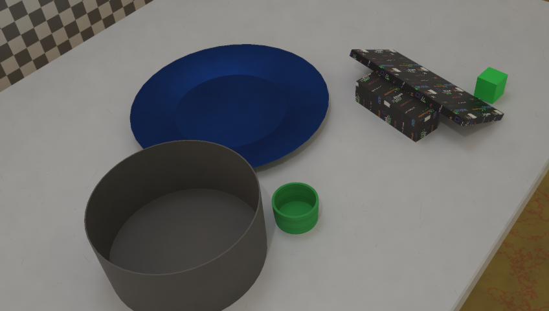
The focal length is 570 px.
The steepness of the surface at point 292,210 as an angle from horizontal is 0°.
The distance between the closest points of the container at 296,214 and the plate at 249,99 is 44 millimetres.
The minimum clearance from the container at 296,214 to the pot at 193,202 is 11 millimetres.
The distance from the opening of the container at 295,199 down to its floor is 24 millimetres.
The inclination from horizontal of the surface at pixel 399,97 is 0°.
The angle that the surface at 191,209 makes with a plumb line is 90°.
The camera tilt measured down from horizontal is 44°.
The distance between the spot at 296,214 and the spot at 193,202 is 106 millimetres.
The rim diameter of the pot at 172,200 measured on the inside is 149 millimetres.
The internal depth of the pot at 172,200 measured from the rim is 67 millimetres.
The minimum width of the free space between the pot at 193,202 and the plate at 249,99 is 10 millimetres.
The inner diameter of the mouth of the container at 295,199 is 40 millimetres.
